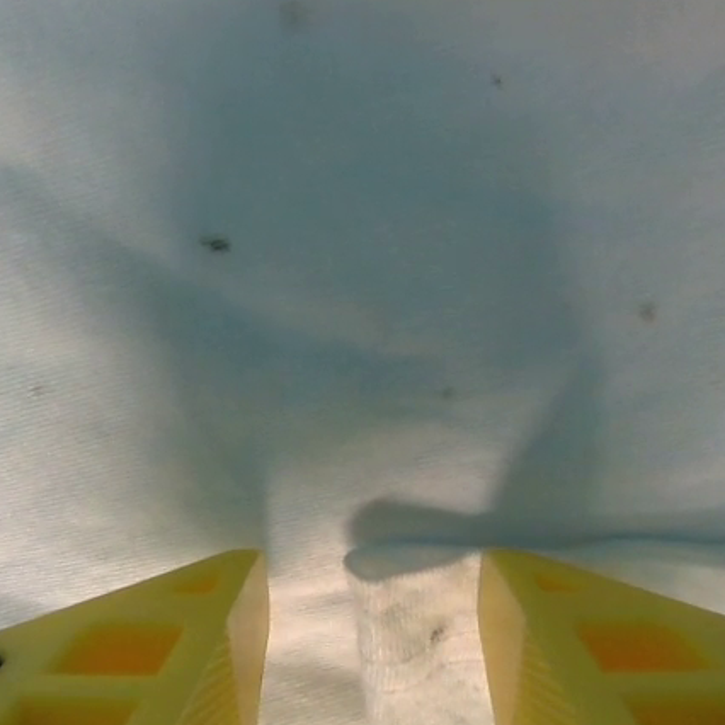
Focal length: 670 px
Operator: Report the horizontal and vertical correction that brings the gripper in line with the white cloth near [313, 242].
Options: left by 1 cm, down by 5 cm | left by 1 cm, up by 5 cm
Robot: left by 1 cm, up by 5 cm
